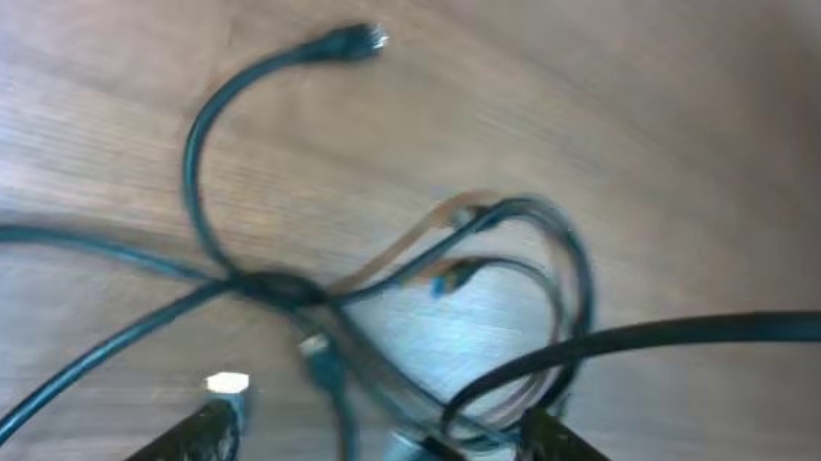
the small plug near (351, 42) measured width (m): 0.017
